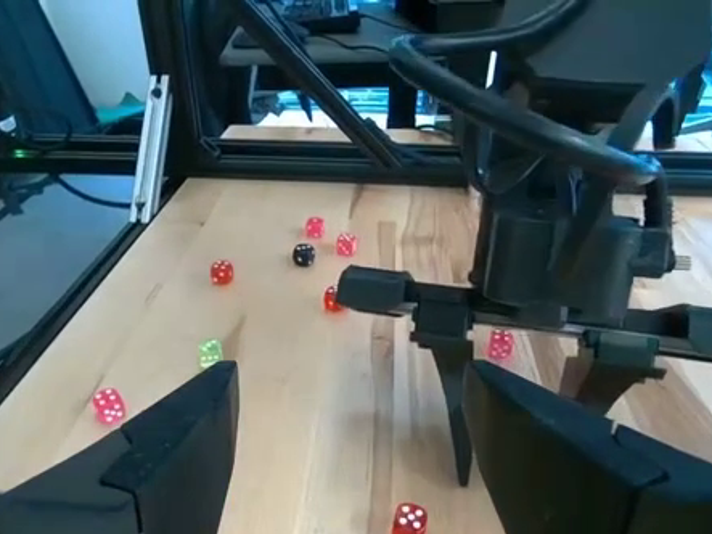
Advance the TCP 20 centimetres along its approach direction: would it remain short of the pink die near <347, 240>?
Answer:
Yes.
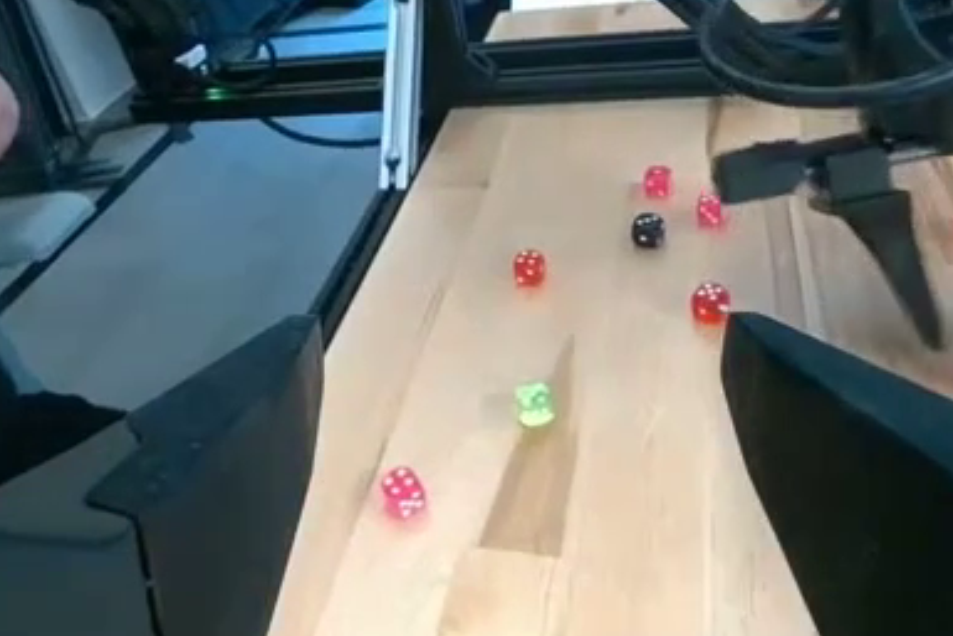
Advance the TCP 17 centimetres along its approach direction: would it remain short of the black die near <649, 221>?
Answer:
Yes.
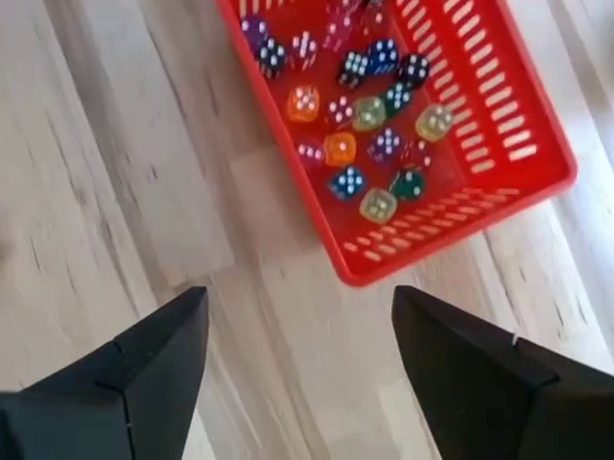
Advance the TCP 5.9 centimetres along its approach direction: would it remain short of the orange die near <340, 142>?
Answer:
Yes.
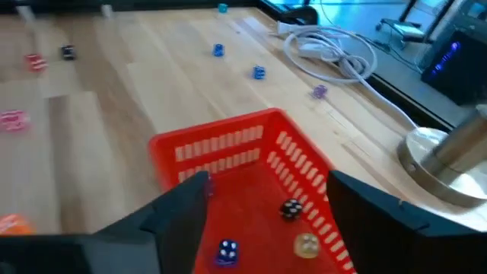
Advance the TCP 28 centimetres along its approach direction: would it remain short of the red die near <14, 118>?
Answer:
No.
